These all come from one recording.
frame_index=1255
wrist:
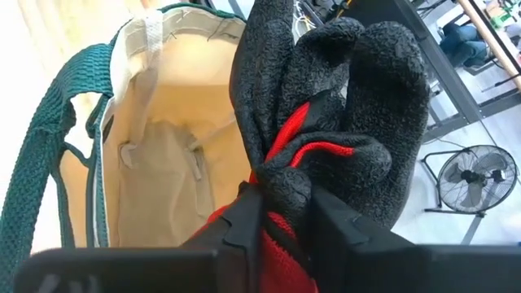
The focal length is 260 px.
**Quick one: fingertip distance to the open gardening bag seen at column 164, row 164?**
15.9 cm

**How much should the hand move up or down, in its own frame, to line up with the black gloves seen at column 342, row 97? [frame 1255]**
3.7 cm up

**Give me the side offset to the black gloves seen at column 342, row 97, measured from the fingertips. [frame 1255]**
2.3 cm right

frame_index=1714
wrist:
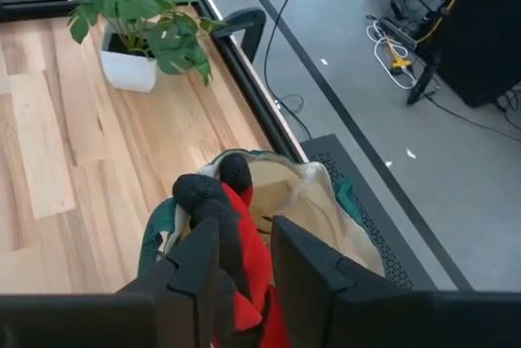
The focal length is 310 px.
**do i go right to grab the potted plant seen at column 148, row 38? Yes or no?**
no

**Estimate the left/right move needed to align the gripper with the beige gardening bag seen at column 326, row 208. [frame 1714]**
7.6 cm right

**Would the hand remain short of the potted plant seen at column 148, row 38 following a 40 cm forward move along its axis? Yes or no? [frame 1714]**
no

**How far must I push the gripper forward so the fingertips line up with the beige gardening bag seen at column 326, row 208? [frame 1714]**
12.7 cm

